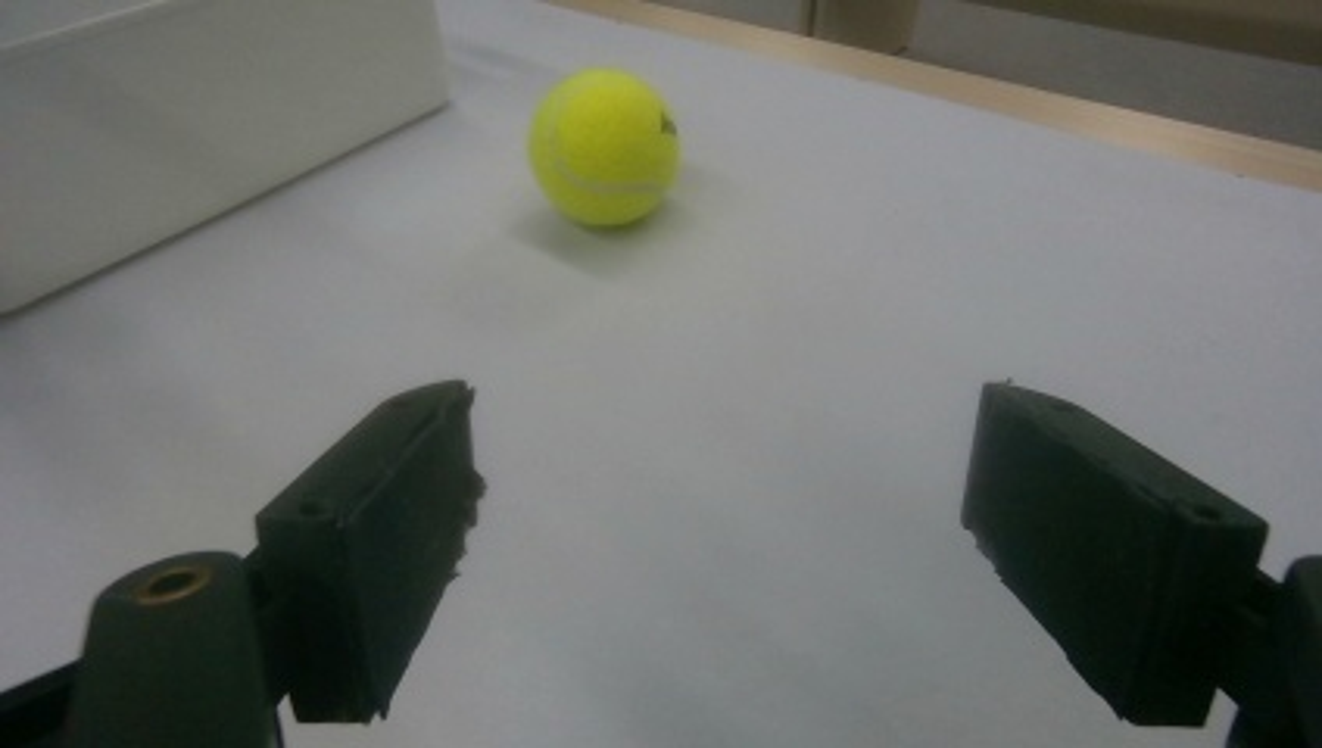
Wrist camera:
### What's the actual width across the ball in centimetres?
6.3 cm

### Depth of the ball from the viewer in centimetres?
27.4 cm

